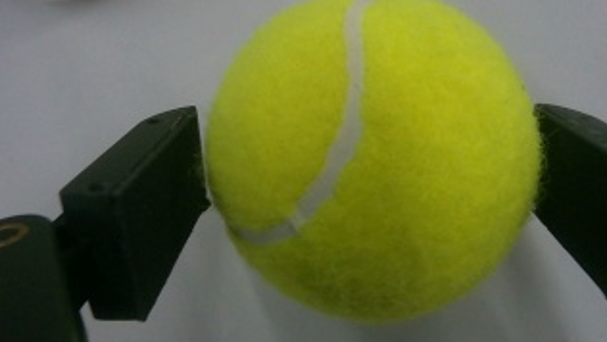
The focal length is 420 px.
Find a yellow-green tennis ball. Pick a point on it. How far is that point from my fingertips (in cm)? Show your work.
Where the fingertips would meet: pixel (366, 162), depth ≈ 11.2 cm
Yellow-green tennis ball: pixel (375, 143), depth ≈ 6.9 cm
Forward = object depth - fingertip depth = 6.9 - 11.2 = -4.3 cm
Right of the fingertips ≈ -0.2 cm
Down from the fingertips ≈ -0.6 cm
Distance = sqrt(forward^2 + right^2 + down^2) = sqrt((-4.3)^2 + (-0.2)^2 + (-0.6)^2) = 4.3 cm
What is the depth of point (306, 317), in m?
0.115
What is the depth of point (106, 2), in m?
0.142
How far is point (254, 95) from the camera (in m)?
0.077
